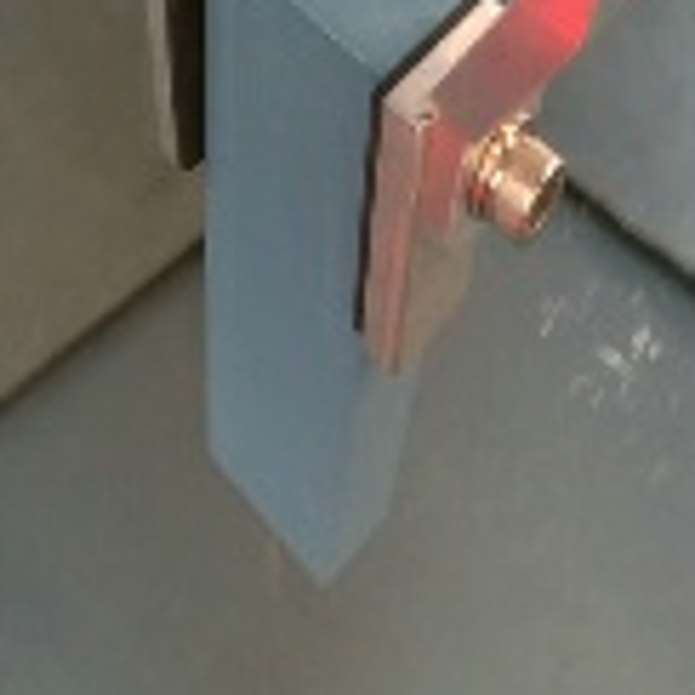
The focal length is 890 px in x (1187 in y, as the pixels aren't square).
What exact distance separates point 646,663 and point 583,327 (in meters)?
0.102

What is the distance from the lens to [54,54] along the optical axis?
29.6 centimetres

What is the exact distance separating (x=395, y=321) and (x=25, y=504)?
0.186 meters

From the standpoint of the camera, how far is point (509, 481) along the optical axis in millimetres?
304

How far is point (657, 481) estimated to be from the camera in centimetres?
31.0

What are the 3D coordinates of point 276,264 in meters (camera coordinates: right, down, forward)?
(-0.012, -0.010, 0.151)

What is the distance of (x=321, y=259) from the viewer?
5.60 inches

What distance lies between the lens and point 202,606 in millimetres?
267

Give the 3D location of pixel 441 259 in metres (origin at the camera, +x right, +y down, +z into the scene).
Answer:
(0.013, -0.009, 0.131)

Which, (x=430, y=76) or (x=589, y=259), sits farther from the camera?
(x=589, y=259)

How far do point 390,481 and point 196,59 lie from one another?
0.258 ft

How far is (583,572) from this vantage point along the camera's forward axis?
289 millimetres

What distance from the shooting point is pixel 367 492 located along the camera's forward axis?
0.591 ft

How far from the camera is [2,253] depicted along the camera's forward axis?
0.938ft

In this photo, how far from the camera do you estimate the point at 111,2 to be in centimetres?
30.9

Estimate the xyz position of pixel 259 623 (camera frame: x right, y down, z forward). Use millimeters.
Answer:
(-27, 63, 267)

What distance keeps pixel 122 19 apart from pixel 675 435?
0.732 feet

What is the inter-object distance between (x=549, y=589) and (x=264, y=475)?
0.434 feet

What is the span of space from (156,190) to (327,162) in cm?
20.1
